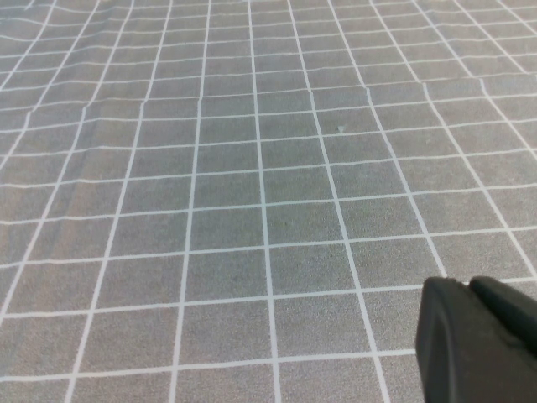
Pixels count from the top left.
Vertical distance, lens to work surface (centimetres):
21.5
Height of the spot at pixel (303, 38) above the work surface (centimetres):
0.0
